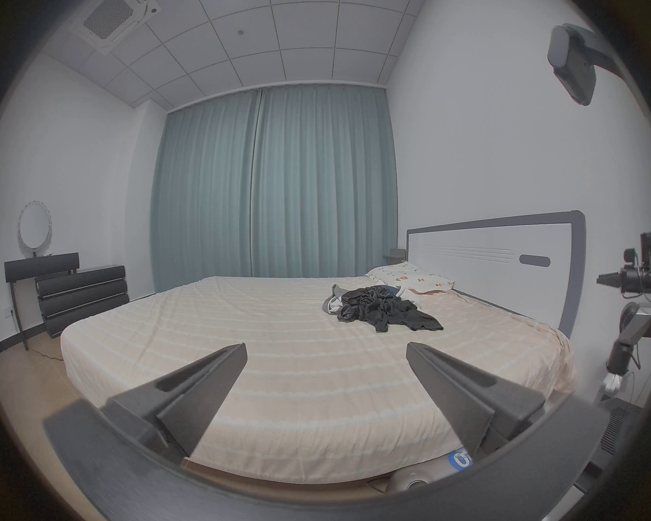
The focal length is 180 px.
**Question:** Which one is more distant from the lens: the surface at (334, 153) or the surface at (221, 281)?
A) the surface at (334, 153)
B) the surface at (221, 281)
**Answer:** A) the surface at (334, 153)

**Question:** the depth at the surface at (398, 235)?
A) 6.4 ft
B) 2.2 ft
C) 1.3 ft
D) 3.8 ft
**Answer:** A) 6.4 ft

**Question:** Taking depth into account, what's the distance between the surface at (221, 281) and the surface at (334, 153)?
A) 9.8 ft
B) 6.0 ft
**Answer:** B) 6.0 ft

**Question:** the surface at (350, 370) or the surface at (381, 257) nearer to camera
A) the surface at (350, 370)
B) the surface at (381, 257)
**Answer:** A) the surface at (350, 370)

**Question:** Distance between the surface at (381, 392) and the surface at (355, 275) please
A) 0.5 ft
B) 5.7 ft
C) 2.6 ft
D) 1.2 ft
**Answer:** B) 5.7 ft

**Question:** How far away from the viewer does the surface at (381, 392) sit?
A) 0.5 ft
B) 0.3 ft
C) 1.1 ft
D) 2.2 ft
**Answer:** C) 1.1 ft

